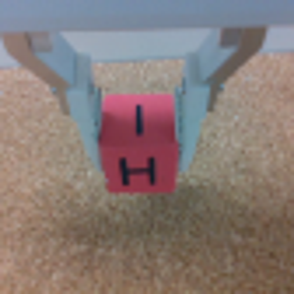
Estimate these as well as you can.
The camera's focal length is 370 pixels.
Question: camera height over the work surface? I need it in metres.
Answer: The camera is at 0.191 m.

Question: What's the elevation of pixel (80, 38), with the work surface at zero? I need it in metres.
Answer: Its height is 0.017 m.

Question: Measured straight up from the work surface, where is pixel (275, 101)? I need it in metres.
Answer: Its height is 0.000 m.

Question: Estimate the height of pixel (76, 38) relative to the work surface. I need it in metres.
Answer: Its height is 0.017 m.

